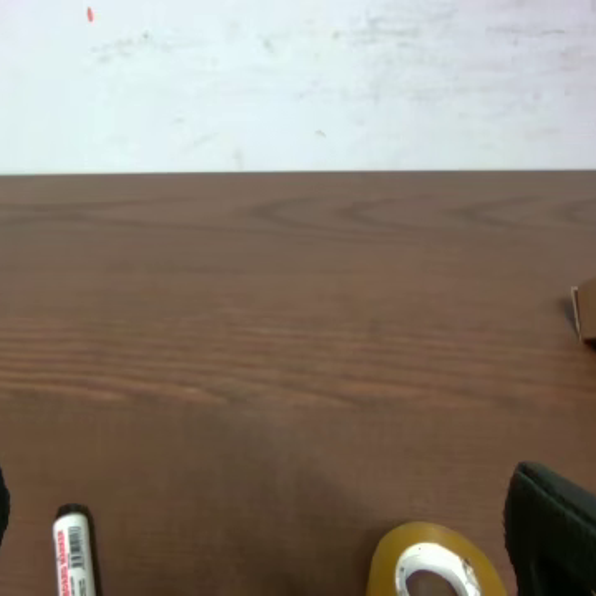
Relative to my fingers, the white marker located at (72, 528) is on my left.
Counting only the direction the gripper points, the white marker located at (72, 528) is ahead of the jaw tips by 0.107 meters.
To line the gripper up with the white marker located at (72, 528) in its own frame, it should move 0.084 meters to the left and 0.135 meters down.
